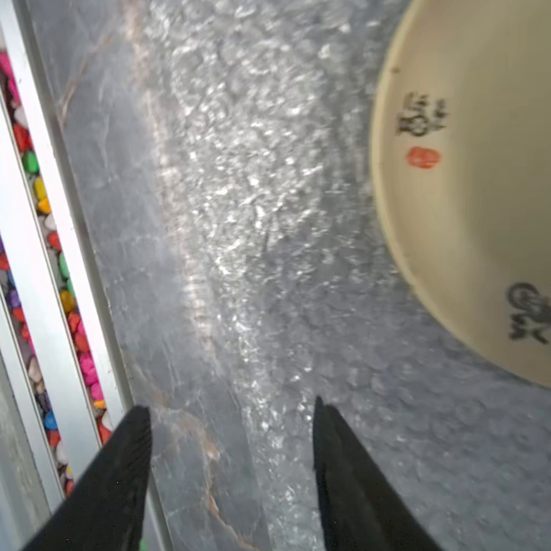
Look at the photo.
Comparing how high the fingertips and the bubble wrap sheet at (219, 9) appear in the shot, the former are lower.
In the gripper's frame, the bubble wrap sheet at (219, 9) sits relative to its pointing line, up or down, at 9 cm up.
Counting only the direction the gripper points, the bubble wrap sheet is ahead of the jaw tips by 9 cm.
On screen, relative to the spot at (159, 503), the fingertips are higher.
